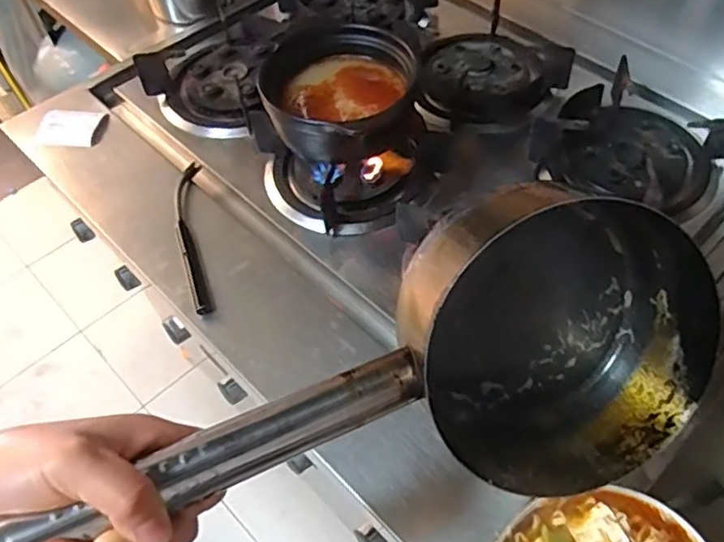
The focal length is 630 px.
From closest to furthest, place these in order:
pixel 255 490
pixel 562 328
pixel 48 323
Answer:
pixel 562 328 → pixel 255 490 → pixel 48 323

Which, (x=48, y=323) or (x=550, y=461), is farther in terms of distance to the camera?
(x=48, y=323)

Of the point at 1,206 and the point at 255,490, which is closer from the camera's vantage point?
the point at 255,490

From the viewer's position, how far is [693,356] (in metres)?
0.38

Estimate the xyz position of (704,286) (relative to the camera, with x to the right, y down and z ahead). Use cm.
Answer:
(21.3, 1.0, 37.7)

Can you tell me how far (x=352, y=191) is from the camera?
76.1 centimetres

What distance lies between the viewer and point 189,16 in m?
1.05

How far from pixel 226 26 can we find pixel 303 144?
41.9 centimetres

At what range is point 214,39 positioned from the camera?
39.89 inches

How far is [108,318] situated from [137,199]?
982 millimetres

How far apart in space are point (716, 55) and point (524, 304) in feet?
2.82

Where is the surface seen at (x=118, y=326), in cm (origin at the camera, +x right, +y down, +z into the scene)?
(-64.3, 14.8, 171.9)

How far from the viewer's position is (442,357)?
424 mm

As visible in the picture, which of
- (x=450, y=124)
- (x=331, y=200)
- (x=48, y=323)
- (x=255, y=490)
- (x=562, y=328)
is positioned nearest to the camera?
(x=562, y=328)

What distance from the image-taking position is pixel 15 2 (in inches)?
61.86

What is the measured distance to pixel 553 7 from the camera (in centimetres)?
96.8

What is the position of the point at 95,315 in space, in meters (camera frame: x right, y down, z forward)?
(-0.699, 0.117, 1.713)

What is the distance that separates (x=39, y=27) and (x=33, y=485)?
1.59m

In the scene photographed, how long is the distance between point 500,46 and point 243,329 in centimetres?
57.0

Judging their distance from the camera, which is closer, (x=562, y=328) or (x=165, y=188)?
(x=562, y=328)

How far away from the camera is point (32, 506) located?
0.28 metres

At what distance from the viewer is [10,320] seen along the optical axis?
173.6cm

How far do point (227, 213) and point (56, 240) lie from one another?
46.87 inches
